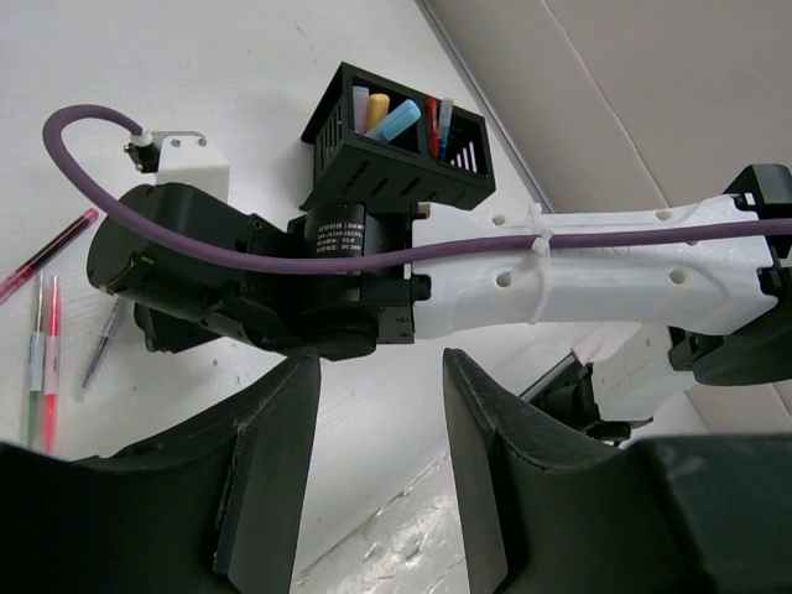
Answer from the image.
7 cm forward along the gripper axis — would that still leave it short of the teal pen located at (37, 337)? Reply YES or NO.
YES

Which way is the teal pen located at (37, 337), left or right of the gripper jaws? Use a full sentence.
Horizontally, the teal pen located at (37, 337) is offset from the gripper to the left.

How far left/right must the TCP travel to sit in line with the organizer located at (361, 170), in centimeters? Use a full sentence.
In the left-right direction, the organizer located at (361, 170) is displaced from the claw by 3 cm left.

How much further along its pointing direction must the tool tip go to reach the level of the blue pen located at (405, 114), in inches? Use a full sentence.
Moving straight along its axis, the tool tip reaches the level of the blue pen located at (405, 114) after 15 in.

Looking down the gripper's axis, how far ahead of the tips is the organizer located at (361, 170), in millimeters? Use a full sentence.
In the pointing direction, the distance still to close between the jaws and the organizer located at (361, 170) is 343 mm.

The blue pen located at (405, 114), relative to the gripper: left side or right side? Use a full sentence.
To grasp the blue pen located at (405, 114), the jaws have to slide right.

